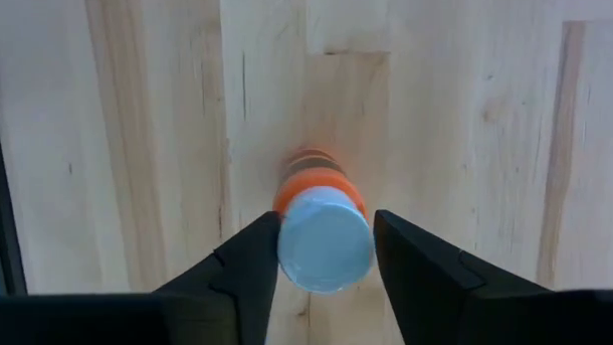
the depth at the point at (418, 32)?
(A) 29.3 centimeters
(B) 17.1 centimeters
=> B
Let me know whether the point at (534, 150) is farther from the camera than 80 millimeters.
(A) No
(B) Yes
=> B
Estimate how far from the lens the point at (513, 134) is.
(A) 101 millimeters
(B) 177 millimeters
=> B
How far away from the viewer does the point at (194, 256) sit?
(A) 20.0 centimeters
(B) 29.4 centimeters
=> A
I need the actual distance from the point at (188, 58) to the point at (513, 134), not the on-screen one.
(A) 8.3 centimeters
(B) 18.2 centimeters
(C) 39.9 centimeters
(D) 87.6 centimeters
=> B
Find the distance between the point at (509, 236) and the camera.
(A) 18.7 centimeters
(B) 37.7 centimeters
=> A
